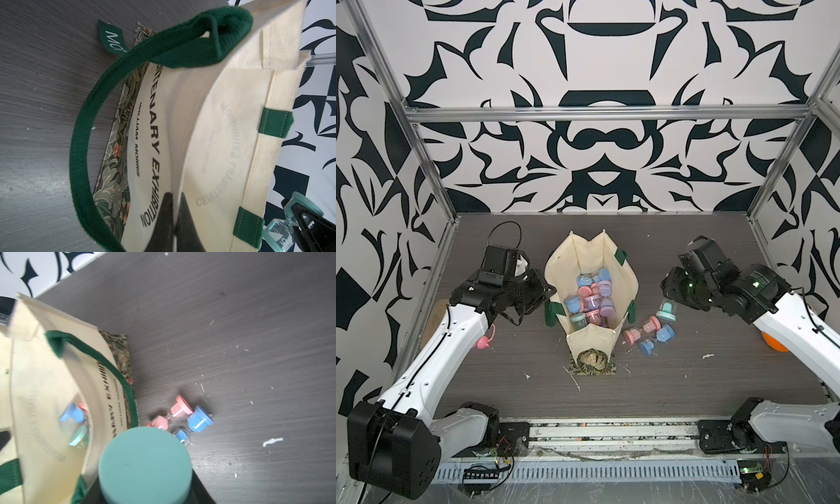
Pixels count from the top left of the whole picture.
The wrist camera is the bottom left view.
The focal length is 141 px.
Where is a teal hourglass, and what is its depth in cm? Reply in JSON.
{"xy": [145, 467], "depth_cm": 6.3}
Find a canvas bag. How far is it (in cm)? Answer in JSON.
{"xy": [42, 382], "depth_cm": 28.8}
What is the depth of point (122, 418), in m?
0.221
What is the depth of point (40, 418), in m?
0.280
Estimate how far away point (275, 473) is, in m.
0.257
